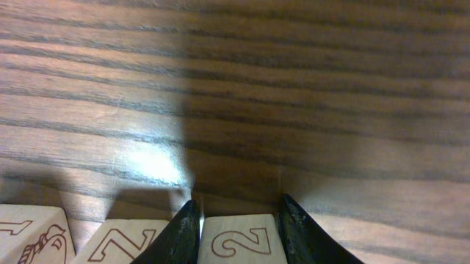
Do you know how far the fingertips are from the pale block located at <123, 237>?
4.2 centimeters
